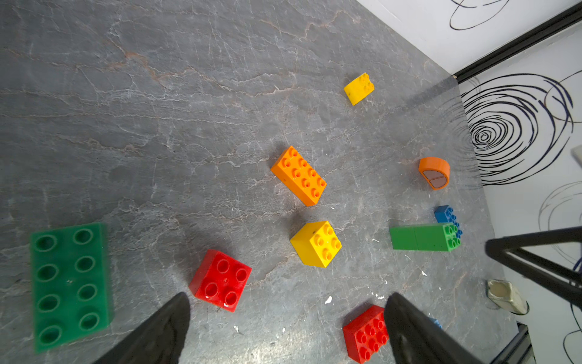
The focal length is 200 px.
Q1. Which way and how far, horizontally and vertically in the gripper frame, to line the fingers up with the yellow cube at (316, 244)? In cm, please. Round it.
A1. 3 centimetres to the right, 5 centimetres down

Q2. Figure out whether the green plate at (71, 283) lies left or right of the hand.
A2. left

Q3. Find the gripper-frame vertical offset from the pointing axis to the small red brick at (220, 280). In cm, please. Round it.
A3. 4 centimetres down

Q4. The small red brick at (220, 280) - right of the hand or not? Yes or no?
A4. no

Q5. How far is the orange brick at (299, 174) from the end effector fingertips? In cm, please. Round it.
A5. 15 centimetres

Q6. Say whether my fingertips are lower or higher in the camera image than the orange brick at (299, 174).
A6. lower

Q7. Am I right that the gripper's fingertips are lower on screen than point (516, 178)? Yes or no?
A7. yes

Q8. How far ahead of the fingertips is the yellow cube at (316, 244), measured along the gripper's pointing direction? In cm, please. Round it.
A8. 9 centimetres

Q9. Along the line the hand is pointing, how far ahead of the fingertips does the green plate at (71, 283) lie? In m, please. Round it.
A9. 0.02 metres

